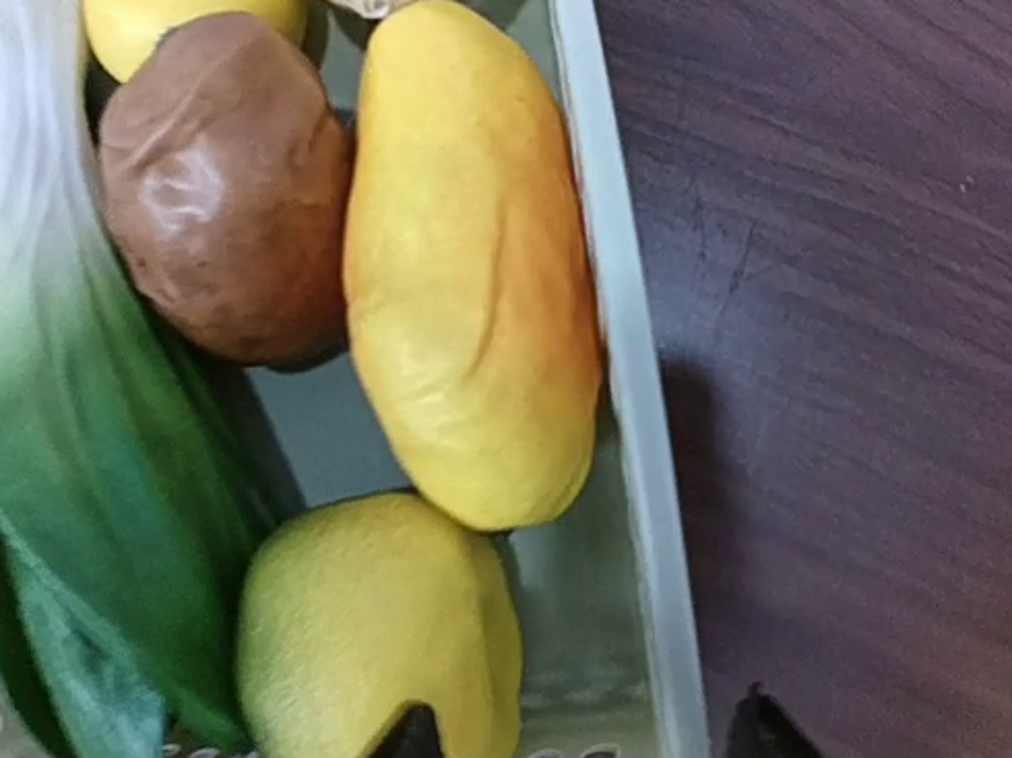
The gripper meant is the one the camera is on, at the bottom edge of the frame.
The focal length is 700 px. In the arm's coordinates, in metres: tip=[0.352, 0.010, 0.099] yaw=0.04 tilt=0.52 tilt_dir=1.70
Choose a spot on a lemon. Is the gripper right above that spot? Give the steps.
Lemon: pixel (374, 610)
Going straight down, the gripper lands at: (608, 606)
Offset right in the picture ~ -0.041 m
Offset up in the picture ~ 0.013 m
Picture right, in the arm's axes = (cos(yaw), sin(yaw)) = (cos(0.04), sin(0.04)) = (0.999, 0.040)
Picture up, in the arm's axes = (-sin(yaw), cos(yaw)) = (-0.040, 0.999)
Move = offset right * picture right + offset up * picture up = -0.041 * (0.999, 0.040) + 0.013 * (-0.040, 0.999) = (-0.041, 0.011) m
New position = tip + move = (0.352, 0.010) + (-0.041, 0.011) = (0.311, 0.021) m
Length of the move = sqrt((-0.041)**2 + 0.011**2) = 0.042 m
Lined up (within 0.02 m)? 0.042 >= 0.02, so no
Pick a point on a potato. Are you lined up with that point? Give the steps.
Potato: pixel (224, 151)
Going straight down, the gripper lands at: (608, 606)
Offset right in the picture ~ -0.071 m
Offset up in the picture ~ 0.100 m
Picture right, in the arm's axes = (cos(yaw), sin(yaw)) = (cos(0.04), sin(0.04)) = (0.999, 0.040)
Picture up, in the arm's axes = (-sin(yaw), cos(yaw)) = (-0.040, 0.999)
Move = offset right * picture right + offset up * picture up = -0.071 * (0.999, 0.040) + 0.100 * (-0.040, 0.999) = (-0.075, 0.097) m
New position = tip + move = (0.352, 0.010) + (-0.075, 0.097) = (0.277, 0.107) m
Length of the move = sqrt((-0.075)**2 + 0.097**2) = 0.123 m
Lined up (within 0.02 m)? 0.123 >= 0.02, so no
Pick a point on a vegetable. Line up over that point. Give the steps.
Vegetable: pixel (112, 476)
Going straight down, the gripper lands at: (608, 606)
Offset right in the picture ~ -0.097 m
Offset up in the picture ~ 0.036 m
Picture right, in the arm's axes = (cos(yaw), sin(yaw)) = (cos(0.04), sin(0.04)) = (0.999, 0.040)
Picture up, in the arm's axes = (-sin(yaw), cos(yaw)) = (-0.040, 0.999)
Move = offset right * picture right + offset up * picture up = -0.097 * (0.999, 0.040) + 0.036 * (-0.040, 0.999) = (-0.098, 0.032) m
New position = tip + move = (0.352, 0.010) + (-0.098, 0.032) = (0.254, 0.042) m
Length of the move = sqrt((-0.098)**2 + 0.032**2) = 0.103 m
Already lined up (within 0.02 m)? 0.103 >= 0.02, so no
